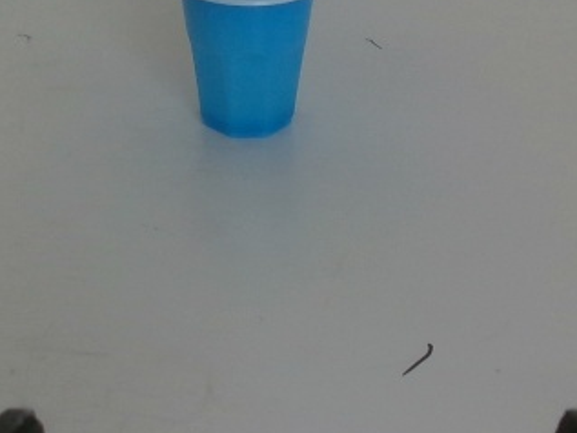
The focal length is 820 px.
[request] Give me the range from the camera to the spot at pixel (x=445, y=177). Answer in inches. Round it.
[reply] 16
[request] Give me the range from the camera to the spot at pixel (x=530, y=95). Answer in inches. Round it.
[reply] 19
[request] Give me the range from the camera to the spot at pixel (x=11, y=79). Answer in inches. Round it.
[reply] 18
